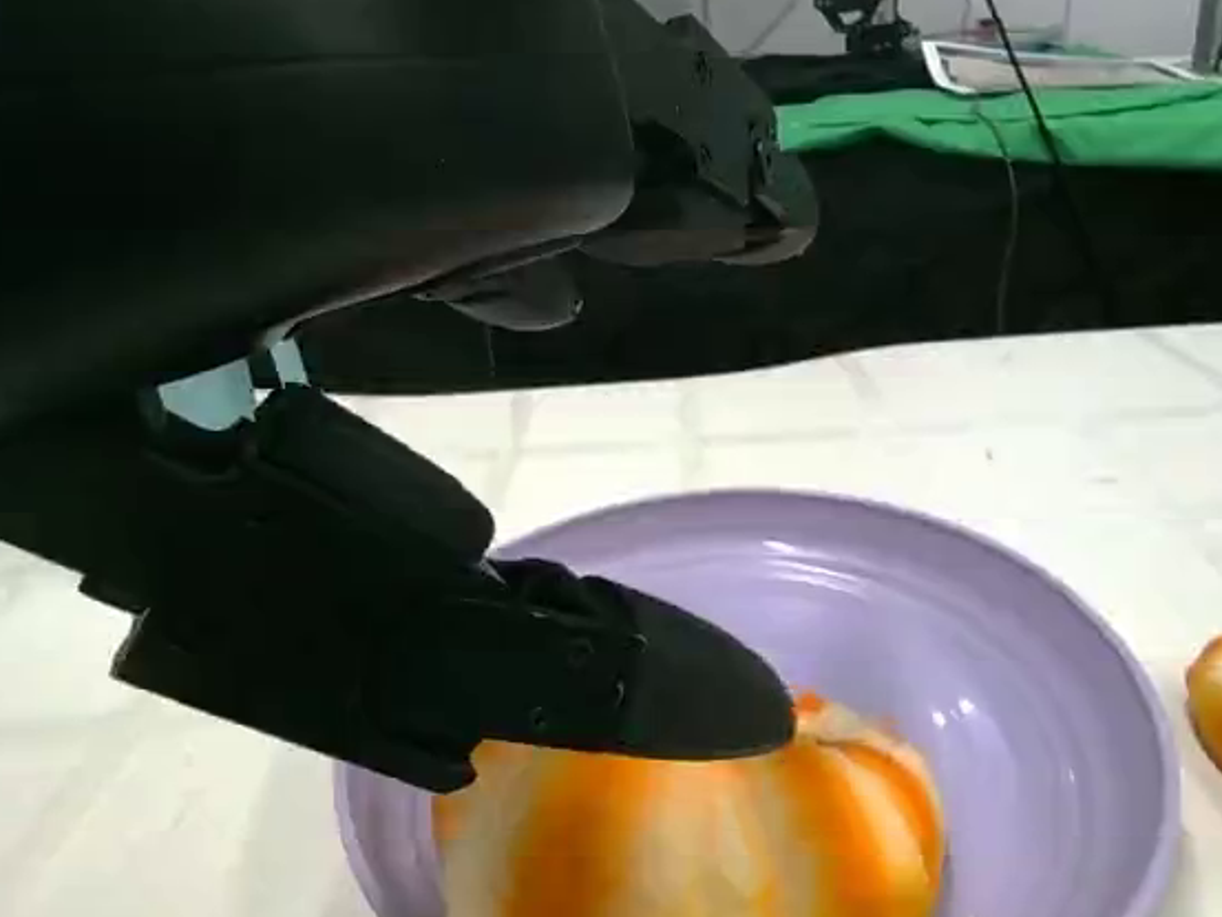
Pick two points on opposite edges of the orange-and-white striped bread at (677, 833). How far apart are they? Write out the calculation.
Actual size ≈ 9.7 cm
Opposite edges: (436, 833), (942, 833)
Apparent size = 942 − 436 = 506 px
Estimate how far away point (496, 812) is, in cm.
15.4
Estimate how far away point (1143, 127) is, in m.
0.69
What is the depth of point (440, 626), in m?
0.10
